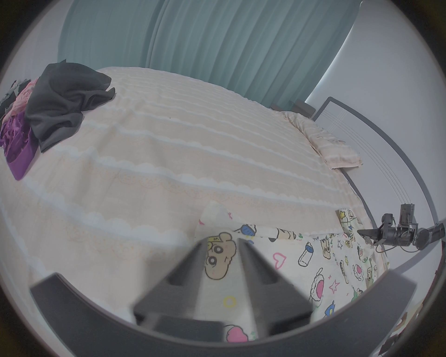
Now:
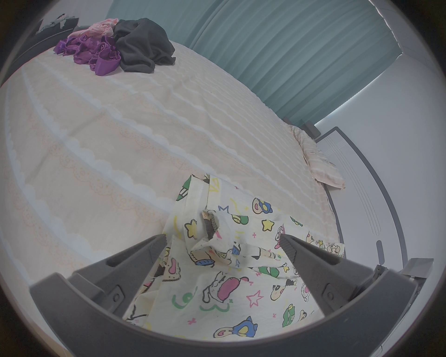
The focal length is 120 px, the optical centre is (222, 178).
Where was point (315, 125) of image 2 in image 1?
[306, 101]
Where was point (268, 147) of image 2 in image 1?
[277, 167]
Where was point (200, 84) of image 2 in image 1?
[152, 111]
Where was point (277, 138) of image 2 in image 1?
[280, 140]
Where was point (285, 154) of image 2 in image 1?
[297, 161]
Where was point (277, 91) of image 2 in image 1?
[254, 79]
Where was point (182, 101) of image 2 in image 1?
[113, 173]
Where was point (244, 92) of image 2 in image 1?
[219, 93]
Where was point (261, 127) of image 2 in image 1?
[257, 136]
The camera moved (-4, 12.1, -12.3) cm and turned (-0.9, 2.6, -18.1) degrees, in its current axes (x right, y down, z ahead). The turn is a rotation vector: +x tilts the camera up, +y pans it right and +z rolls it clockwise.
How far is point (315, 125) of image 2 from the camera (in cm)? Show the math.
In image 1: (306, 101)
Lens distortion: too large to triangulate
Depth ≈ 126.1 cm
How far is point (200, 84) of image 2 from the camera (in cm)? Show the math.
In image 1: (152, 111)
Lens distortion: too large to triangulate
Depth ≈ 34.7 cm
